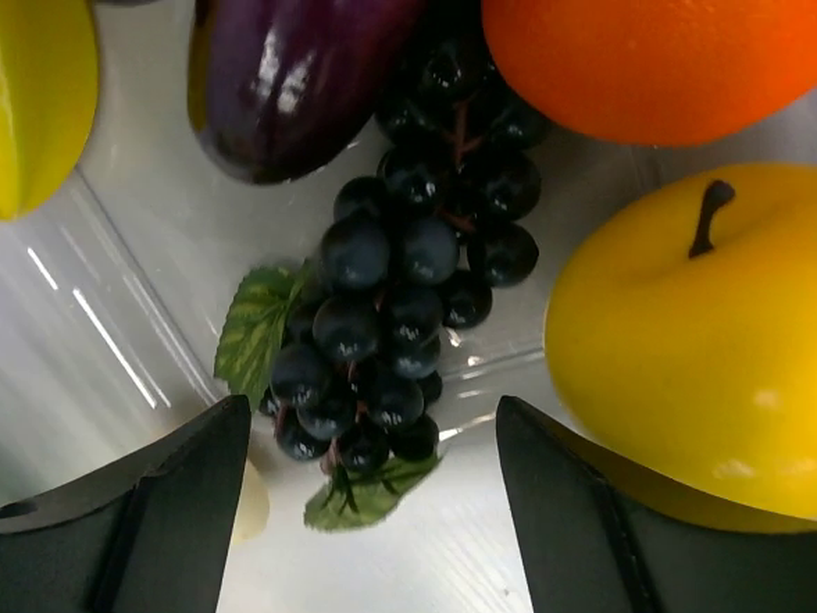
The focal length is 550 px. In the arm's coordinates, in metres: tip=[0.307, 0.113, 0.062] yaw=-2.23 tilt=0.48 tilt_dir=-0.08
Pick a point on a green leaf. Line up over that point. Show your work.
Green leaf: at (352, 503)
Spot straight below the gripper: (383, 386)
Gap right in the picture ≈ -0.009 m
Gap up in the picture ≈ -0.041 m
Picture right, in the arm's axes = (cos(yaw), sin(yaw)) = (cos(-2.23), sin(-2.23)) = (-0.612, -0.790)
Picture up, in the arm's axes = (-sin(yaw), cos(yaw)) = (0.790, -0.612)
Move = gap right × picture right + gap up × picture up = -0.009 × (-0.612, -0.790) + (-0.041) × (0.790, -0.612) = (-0.027, 0.032) m
Goal = tip + move = (0.307, 0.113) + (-0.027, 0.032) = (0.280, 0.145) m
Distance to move = √((-0.027)² + 0.032²) = 0.042 m
Lined up already (within 0.02 m)? 0.042 ≥ 0.02, so no
